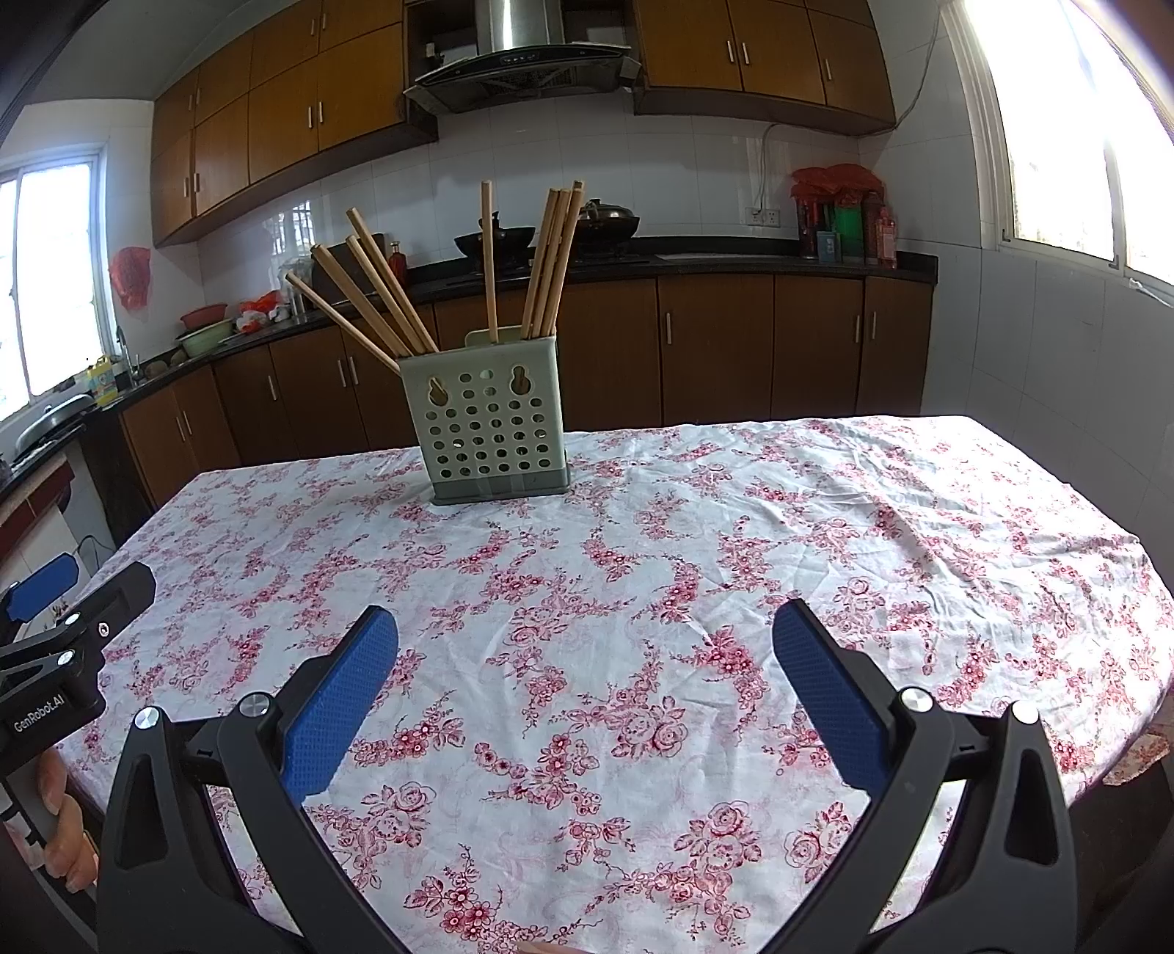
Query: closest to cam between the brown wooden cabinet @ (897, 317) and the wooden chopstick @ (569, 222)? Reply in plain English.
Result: The wooden chopstick is closest.
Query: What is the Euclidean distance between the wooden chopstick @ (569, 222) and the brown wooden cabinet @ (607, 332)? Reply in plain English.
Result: Just about 49.3 in.
